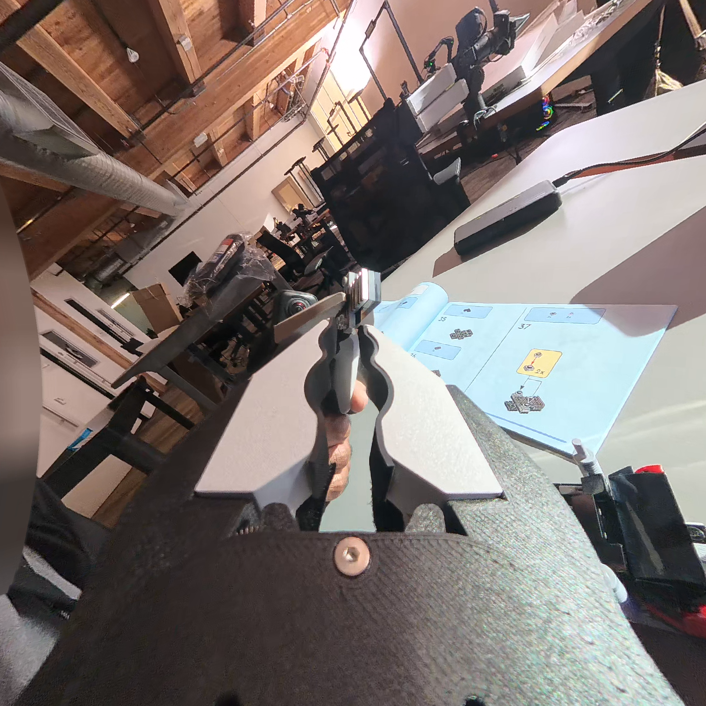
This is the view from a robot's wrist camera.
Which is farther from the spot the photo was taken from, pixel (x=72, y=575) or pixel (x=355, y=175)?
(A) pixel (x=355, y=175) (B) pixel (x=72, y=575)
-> (A) pixel (x=355, y=175)
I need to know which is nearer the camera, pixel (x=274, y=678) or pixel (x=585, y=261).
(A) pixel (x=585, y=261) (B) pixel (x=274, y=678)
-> (B) pixel (x=274, y=678)
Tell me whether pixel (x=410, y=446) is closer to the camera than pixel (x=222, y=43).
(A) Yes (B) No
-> (A) Yes
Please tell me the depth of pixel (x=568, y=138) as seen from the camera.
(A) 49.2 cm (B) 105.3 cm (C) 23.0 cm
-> (A) 49.2 cm
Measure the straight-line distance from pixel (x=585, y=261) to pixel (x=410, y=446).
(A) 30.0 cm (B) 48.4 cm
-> (A) 30.0 cm
